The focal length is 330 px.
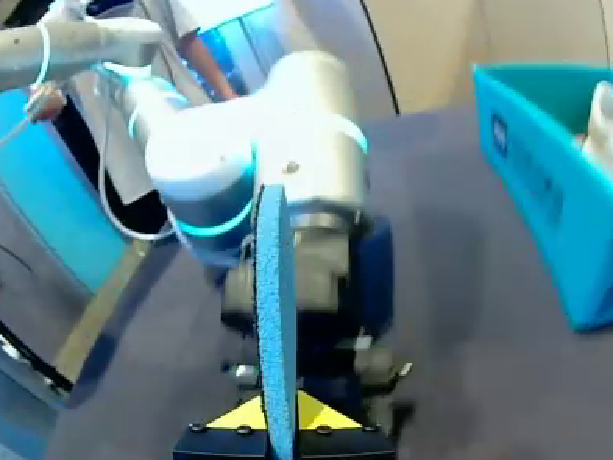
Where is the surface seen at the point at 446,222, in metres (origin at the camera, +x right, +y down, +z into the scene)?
(0.177, -0.014, 0.389)

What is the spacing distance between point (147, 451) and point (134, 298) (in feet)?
0.951

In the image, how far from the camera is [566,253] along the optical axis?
235mm

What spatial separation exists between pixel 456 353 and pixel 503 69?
43.1 centimetres

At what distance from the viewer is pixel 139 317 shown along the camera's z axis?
0.447m

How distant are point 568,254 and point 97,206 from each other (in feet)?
9.455

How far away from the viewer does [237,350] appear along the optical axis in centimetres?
33.9

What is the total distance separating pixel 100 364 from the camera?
39.1 centimetres

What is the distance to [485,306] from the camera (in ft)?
0.919

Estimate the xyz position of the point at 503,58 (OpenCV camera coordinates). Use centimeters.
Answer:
(110.7, -100.4, 142.9)

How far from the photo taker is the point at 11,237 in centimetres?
155.9

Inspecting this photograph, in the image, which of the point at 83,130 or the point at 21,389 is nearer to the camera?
the point at 21,389

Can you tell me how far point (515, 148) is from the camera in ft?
1.089

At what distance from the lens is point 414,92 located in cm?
153.3

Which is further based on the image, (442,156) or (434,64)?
(434,64)

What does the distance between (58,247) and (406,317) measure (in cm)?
251.2

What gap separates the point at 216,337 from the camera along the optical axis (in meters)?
0.365

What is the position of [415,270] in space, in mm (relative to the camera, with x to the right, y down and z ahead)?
(121, 42, 347)

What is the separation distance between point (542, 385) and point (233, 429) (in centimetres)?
25.8

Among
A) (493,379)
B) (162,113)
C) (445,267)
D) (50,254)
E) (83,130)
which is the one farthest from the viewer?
(83,130)

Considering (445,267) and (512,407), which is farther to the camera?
(445,267)

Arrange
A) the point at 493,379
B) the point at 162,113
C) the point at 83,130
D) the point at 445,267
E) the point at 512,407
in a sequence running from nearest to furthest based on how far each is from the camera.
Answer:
the point at 512,407 → the point at 493,379 → the point at 445,267 → the point at 162,113 → the point at 83,130

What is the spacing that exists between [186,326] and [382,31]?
5.020 ft
